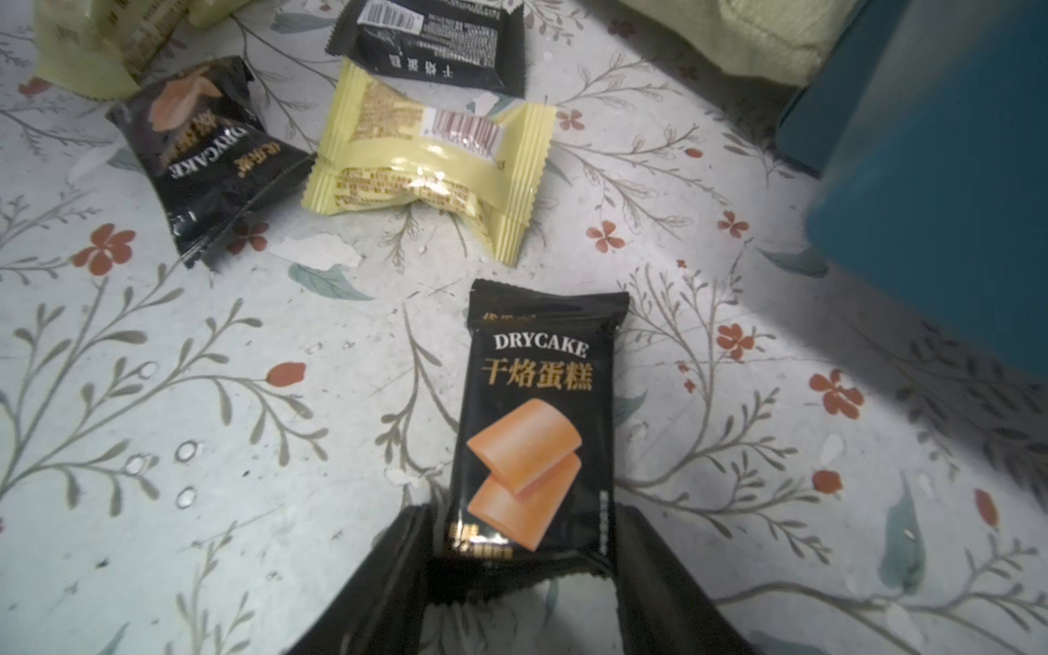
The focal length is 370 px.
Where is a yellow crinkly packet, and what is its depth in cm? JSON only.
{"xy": [402, 151], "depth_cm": 11.9}
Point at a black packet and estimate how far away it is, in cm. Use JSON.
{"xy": [220, 169], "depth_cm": 12.4}
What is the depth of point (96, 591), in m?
0.090
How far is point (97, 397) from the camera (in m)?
0.108
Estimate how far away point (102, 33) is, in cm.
14.4
